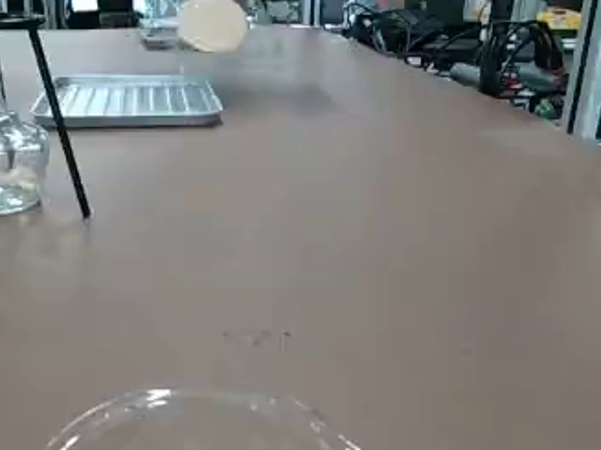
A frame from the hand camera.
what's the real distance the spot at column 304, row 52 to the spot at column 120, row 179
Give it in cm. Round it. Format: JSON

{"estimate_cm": 84}

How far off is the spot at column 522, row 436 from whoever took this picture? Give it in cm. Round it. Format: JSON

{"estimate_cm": 27}

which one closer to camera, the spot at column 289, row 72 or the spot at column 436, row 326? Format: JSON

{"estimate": "spot at column 436, row 326"}

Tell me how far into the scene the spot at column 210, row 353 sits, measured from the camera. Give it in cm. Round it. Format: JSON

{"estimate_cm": 31}

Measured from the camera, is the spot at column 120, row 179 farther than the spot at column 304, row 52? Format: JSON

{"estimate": false}

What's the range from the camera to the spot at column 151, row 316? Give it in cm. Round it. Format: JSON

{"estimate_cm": 34}

